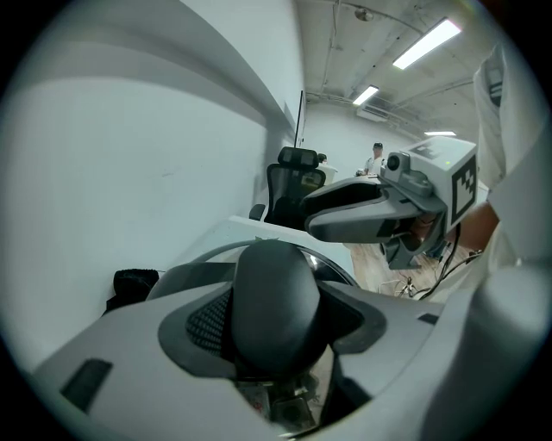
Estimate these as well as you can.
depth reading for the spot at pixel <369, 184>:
13.2 centimeters
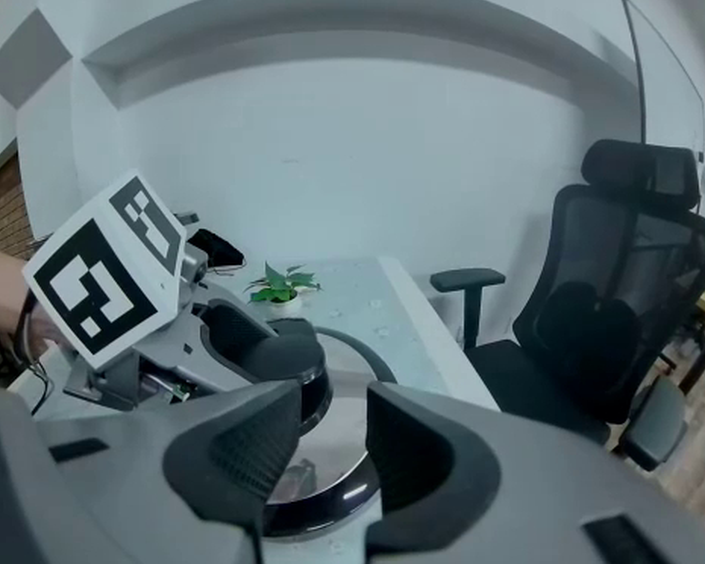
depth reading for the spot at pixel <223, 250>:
62.3 centimeters
